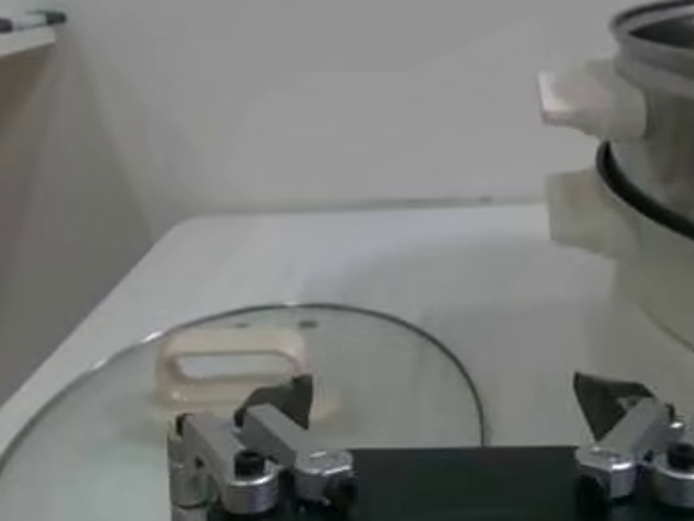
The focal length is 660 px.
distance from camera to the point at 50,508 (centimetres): 37
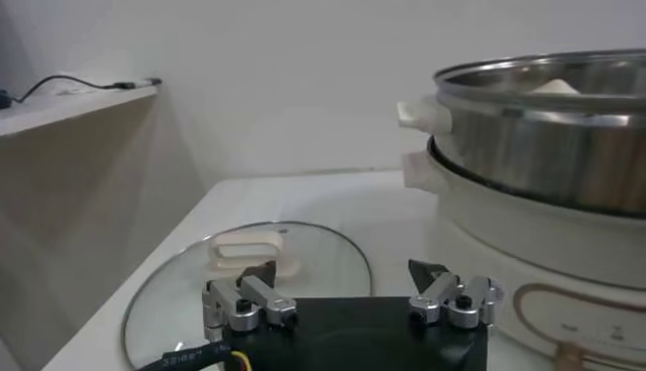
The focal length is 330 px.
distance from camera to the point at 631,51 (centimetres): 37
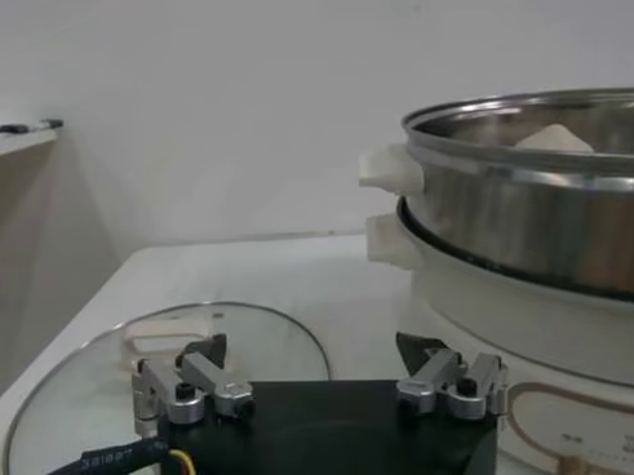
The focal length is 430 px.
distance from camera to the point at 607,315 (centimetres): 23
